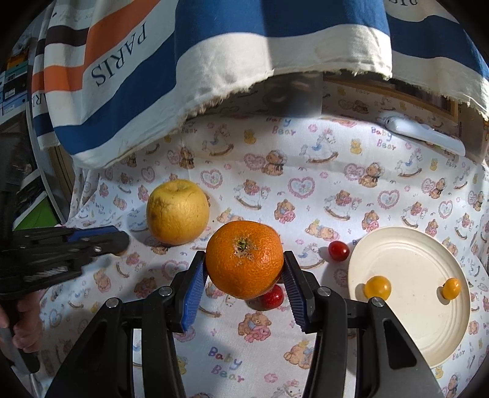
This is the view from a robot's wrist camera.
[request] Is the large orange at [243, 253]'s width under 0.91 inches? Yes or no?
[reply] no
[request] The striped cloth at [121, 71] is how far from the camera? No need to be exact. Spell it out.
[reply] seven inches
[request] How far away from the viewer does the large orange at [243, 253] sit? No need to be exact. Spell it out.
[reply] four inches
